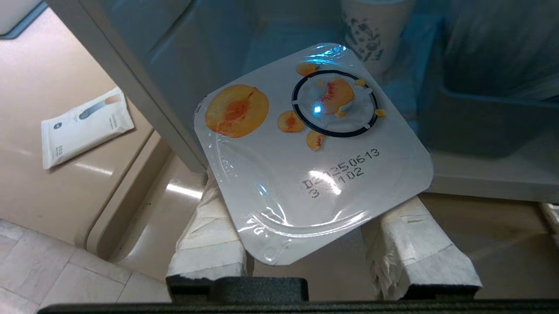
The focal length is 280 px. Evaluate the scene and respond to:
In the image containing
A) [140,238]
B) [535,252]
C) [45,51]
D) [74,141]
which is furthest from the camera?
[45,51]

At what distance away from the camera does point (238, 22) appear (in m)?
0.312

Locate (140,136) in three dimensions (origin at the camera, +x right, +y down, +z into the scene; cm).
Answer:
(-19.4, -3.2, 39.3)

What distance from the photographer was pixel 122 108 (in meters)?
0.420

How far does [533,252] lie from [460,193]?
0.252 ft

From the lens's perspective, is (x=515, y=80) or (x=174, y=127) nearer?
(x=515, y=80)

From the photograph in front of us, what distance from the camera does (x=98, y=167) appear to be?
1.231ft

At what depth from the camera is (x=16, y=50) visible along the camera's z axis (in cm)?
56.9

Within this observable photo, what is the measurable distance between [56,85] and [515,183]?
65.0 cm

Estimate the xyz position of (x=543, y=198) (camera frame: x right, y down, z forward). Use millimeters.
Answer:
(227, 34, 247)

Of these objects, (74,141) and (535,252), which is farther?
(74,141)

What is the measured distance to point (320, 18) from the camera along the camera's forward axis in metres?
0.329

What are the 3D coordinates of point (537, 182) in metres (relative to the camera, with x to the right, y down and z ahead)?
(0.210, 0.019, 0.233)

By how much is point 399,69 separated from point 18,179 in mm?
505

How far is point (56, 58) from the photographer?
53.0 cm

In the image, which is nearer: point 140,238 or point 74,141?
point 140,238

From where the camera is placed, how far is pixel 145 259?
30.4 centimetres

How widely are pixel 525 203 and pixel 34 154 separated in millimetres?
606

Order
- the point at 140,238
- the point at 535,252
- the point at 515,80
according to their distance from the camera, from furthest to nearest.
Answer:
the point at 140,238
the point at 535,252
the point at 515,80

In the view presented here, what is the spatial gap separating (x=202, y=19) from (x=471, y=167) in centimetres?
26.8

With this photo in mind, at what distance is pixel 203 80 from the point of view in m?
0.267

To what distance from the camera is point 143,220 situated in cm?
32.8
